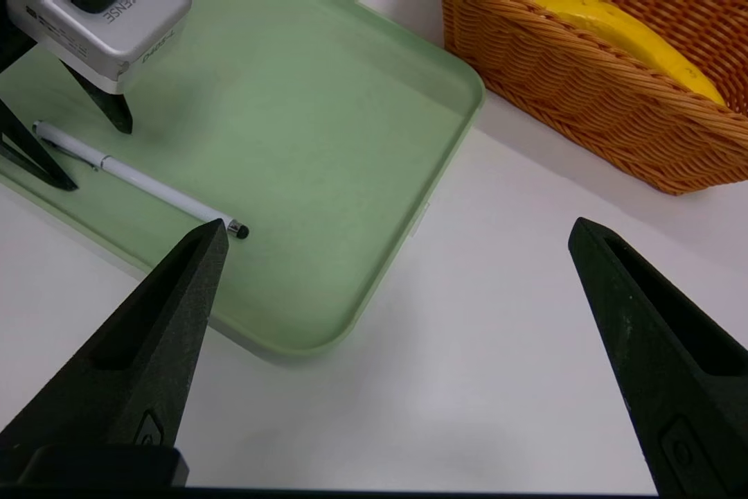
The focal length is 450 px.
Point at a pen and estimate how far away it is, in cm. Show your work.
Pixel: (139, 184)
Endpoints: (35, 126), (246, 235)
Apparent size = sqrt((246 - 35)**2 + (235 - 126)**2) = 237 px
Actual size ~ 13.8 cm
Depth = focal length * actual size / apparent size = 450 * 13.8 / 237 = 26.2 cm
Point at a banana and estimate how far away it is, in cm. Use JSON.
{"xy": [645, 48], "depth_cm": 34.2}
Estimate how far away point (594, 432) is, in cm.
24.9
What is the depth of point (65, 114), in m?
0.27
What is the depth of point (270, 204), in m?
0.27
